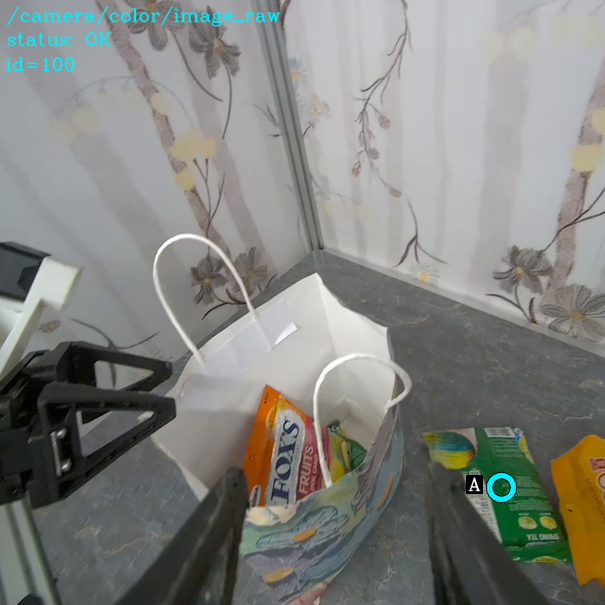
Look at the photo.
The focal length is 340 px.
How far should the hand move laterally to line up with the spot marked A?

8.0 inches right

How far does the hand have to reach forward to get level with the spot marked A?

about 7.9 inches

